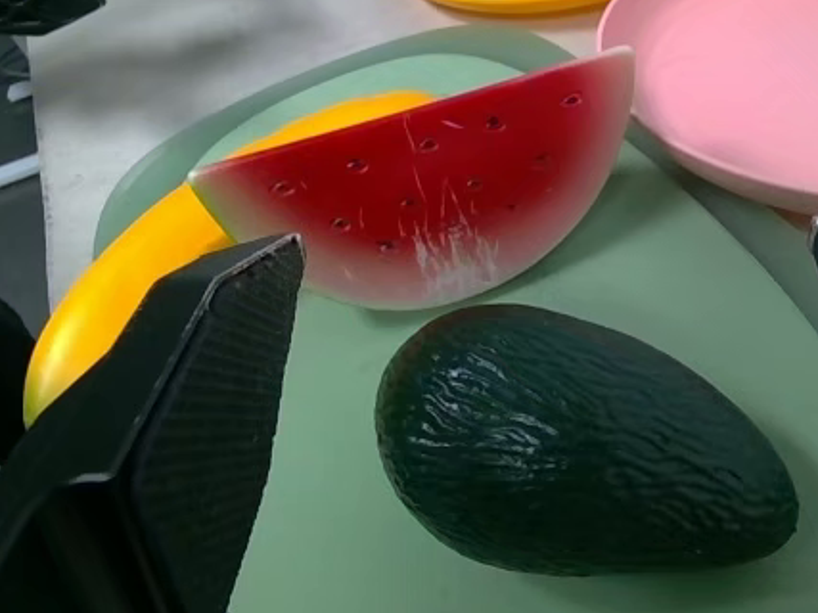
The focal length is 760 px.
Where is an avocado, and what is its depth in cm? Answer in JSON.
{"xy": [550, 445], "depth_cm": 14.5}
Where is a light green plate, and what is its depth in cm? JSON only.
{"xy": [347, 583], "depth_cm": 17.7}
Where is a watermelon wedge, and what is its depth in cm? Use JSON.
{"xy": [424, 205], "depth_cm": 21.6}
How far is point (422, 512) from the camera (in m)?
0.154
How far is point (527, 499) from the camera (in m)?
0.143
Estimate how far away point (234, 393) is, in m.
0.076
